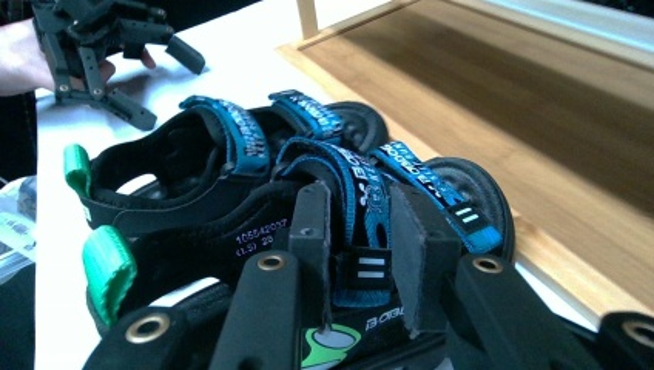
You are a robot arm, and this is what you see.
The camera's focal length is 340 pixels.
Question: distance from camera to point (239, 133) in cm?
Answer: About 16.1cm.

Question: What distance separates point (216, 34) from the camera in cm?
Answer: About 44.2cm.

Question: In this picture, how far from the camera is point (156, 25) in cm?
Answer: About 34.2cm.

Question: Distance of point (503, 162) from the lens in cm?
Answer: About 22.2cm.

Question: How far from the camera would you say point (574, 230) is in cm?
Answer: About 18.4cm.

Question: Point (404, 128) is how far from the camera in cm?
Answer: About 25.8cm.

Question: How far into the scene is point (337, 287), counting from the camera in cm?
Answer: About 9.6cm.

